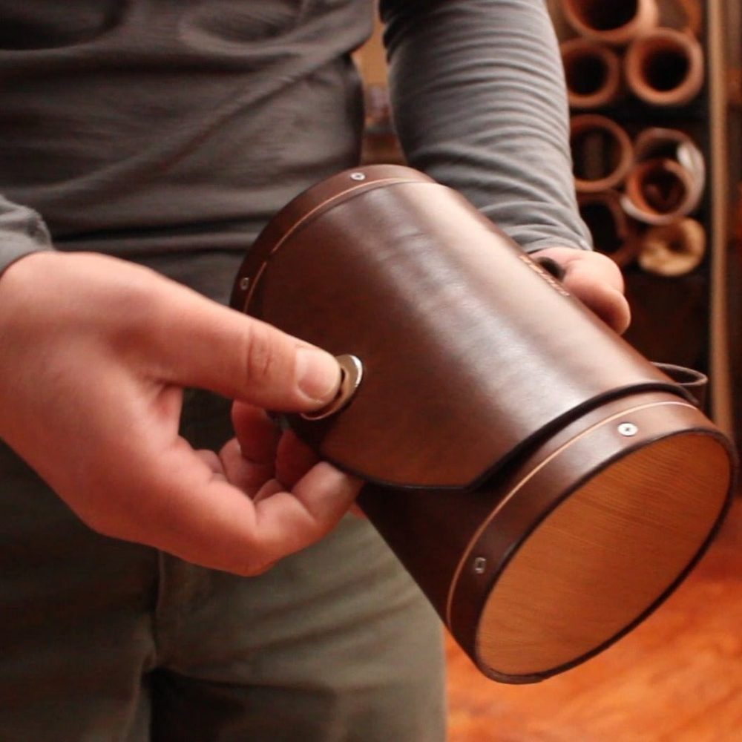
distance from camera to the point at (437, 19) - 26 inches
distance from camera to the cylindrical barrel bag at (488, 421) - 17 inches
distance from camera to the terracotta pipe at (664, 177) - 68 inches
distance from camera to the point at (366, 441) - 19 inches
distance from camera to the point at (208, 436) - 23 inches
